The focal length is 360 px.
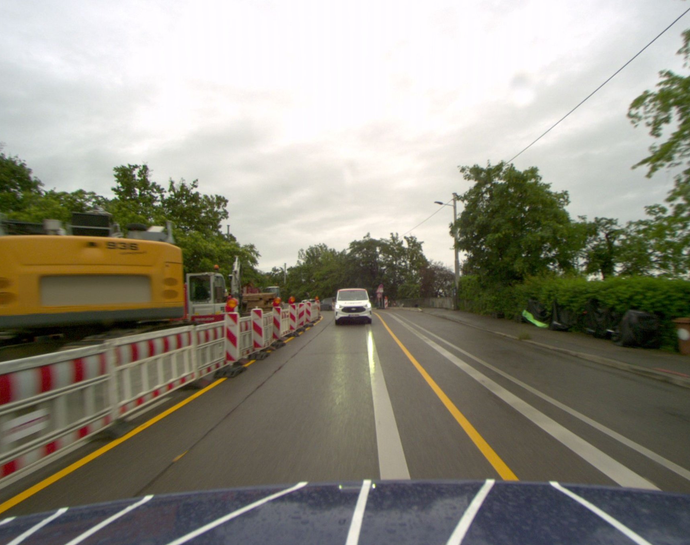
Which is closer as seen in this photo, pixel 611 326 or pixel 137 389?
pixel 137 389

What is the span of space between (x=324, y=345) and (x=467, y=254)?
12273mm

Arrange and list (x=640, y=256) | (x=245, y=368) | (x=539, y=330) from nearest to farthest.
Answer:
(x=245, y=368)
(x=539, y=330)
(x=640, y=256)

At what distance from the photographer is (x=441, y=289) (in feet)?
113

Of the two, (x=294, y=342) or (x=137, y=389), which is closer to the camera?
(x=137, y=389)

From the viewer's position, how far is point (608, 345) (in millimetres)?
9677

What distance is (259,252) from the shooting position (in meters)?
28.3

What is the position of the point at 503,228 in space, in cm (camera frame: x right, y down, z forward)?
(783, -212, 1748)

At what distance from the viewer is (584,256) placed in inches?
673

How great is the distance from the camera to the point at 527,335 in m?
12.5

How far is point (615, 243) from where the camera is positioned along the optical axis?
1665 centimetres

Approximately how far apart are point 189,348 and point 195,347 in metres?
0.24

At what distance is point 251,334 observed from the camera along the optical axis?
9278mm

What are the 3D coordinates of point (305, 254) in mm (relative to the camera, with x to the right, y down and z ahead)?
(-7620, -3370, 74392)

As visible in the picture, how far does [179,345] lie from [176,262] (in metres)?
2.13

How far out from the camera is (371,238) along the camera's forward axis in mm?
50661

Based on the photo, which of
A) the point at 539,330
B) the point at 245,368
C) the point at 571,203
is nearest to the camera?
the point at 245,368

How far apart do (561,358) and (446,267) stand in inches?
1245

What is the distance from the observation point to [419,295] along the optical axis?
42.7m

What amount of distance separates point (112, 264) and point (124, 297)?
60 centimetres

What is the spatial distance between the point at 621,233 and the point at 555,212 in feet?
14.4

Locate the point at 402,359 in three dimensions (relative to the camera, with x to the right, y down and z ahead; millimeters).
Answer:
(1542, 2304, 9358)

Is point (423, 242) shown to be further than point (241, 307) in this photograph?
Yes
